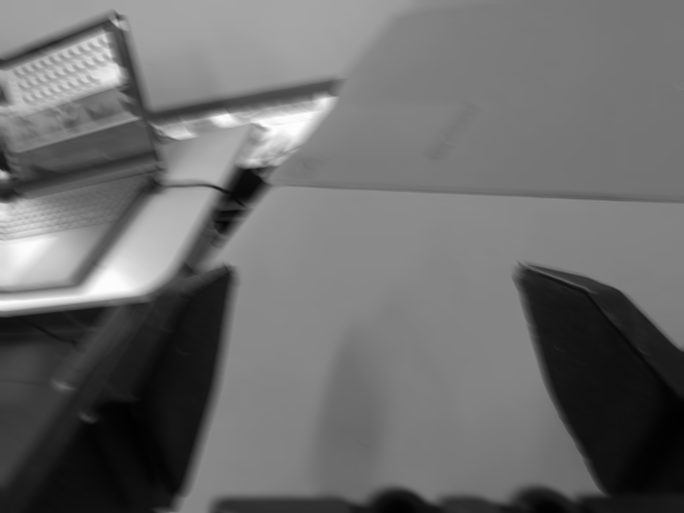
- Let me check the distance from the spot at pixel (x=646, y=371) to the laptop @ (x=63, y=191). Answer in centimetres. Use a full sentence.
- Between the spot at pixel (x=646, y=371) and the laptop @ (x=63, y=191), the distance is 78.7 cm.
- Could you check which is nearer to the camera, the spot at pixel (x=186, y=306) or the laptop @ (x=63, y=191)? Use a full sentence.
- Between the spot at pixel (x=186, y=306) and the laptop @ (x=63, y=191), the one that comes first in depth is the spot at pixel (x=186, y=306).
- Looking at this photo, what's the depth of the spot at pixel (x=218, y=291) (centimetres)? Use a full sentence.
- In this image, the depth of the spot at pixel (x=218, y=291) is roughly 9.1 cm.
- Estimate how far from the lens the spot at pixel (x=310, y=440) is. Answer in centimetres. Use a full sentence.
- The camera depth at the spot at pixel (x=310, y=440) is 13.6 cm.
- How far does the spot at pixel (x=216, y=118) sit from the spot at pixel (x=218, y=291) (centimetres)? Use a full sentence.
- The spot at pixel (x=216, y=118) lies at a distance from the spot at pixel (x=218, y=291) of about 78.4 cm.
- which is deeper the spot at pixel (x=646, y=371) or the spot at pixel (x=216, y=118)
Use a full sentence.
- Of the spot at pixel (x=646, y=371) and the spot at pixel (x=216, y=118), the one with the larger depth is the spot at pixel (x=216, y=118).
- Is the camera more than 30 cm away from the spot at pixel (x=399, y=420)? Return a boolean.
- False
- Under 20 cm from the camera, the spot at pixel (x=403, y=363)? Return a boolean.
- True
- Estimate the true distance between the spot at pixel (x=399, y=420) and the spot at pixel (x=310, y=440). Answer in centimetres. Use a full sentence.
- The segment joining the spot at pixel (x=399, y=420) and the spot at pixel (x=310, y=440) has a length of 2.9 cm.
